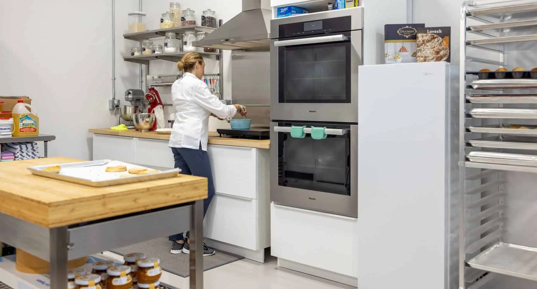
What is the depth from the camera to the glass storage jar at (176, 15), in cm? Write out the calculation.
Edge pixels: (175, 1), (175, 26)
True span parallel to the image plane ≈ 23.7 cm
Apparent span = 26 − 1 = 25 px
Focal length ≈ 500 px
Distance = focal length × true span ÷ apparent span = 500 × 23.7 ÷ 25 = 474.0 cm
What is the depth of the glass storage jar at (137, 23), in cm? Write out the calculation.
Edge pixels: (136, 11), (136, 32)
True span parallel to the image plane ≈ 21.4 cm
Apparent span = 32 − 11 = 21 px
Distance = focal length × true span ÷ apparent span = 500 × 21.4 ÷ 21 = 509.5 cm
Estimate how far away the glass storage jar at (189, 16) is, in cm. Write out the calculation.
Edge pixels: (188, 8), (188, 25)
True span parallel to the image plane ≈ 15.5 cm
Apparent span = 25 − 8 = 17 px
Distance = focal length × true span ÷ apparent span = 500 × 15.5 ÷ 17 = 455.9 cm
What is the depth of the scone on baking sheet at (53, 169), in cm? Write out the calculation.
Edge pixels: (43, 169), (61, 169)
True span parallel to the image plane ≈ 7.2 cm
Apparent span = 61 − 43 = 18 px
Distance = focal length × true span ÷ apparent span = 500 × 7.2 ÷ 18 = 200.0 cm
